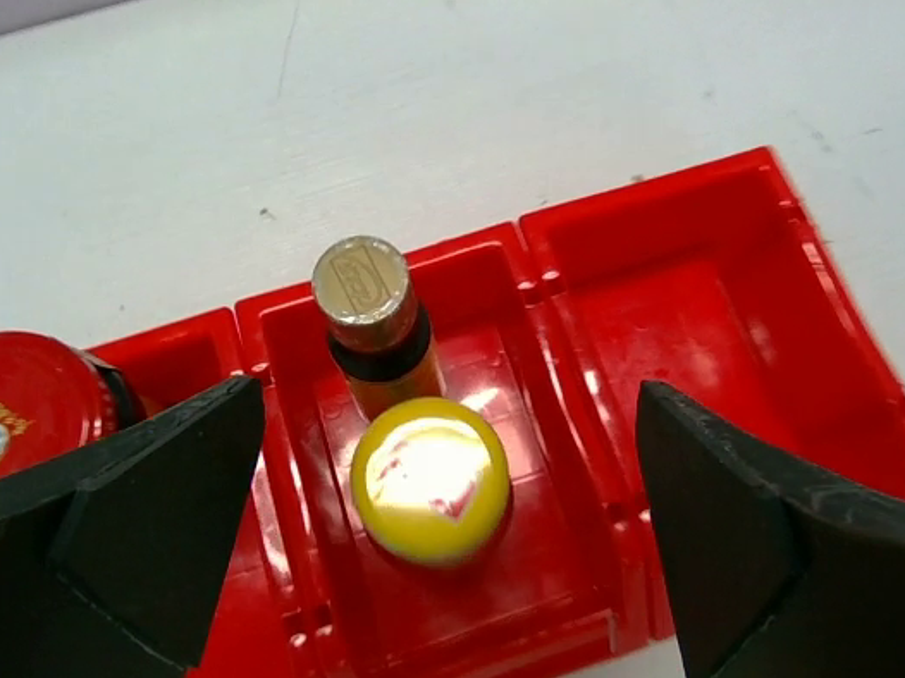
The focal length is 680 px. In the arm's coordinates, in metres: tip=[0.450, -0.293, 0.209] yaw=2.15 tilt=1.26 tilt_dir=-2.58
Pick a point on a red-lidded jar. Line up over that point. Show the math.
Red-lidded jar: pixel (19, 396)
Going straight down, the gripper lands at: (446, 392)
Gap right in the image ≈ -0.127 m
Gap up in the image ≈ 0.011 m
Image right, in the arm's axes = (cos(yaw), sin(yaw)) = (cos(2.15), sin(2.15)) = (-0.547, 0.837)
Image up, in the arm's axes = (-sin(yaw), cos(yaw)) = (-0.837, -0.547)
Move = gap right · image right + gap up · image up = -0.127 · (-0.547, 0.837) + 0.011 · (-0.837, -0.547) = (0.060, -0.112) m
New position = tip + move = (0.450, -0.293) + (0.060, -0.112) = (0.510, -0.405) m
Length of the move = √(0.060² + (-0.112)²) = 0.127 m
Lined up already (within 0.02 m)? 0.127 ≥ 0.02, so no
